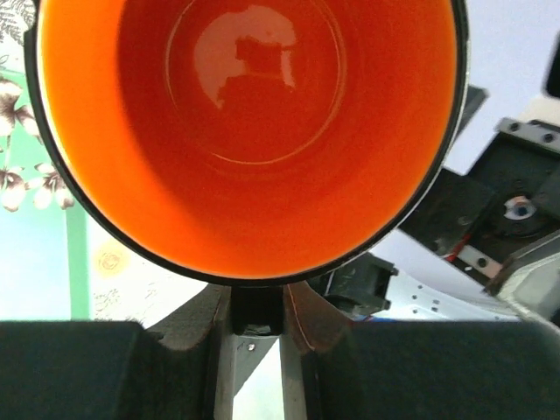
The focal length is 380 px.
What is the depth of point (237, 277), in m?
0.089
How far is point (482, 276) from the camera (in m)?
0.210
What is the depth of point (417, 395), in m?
0.030
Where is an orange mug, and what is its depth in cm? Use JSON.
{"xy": [247, 118], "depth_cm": 14.6}
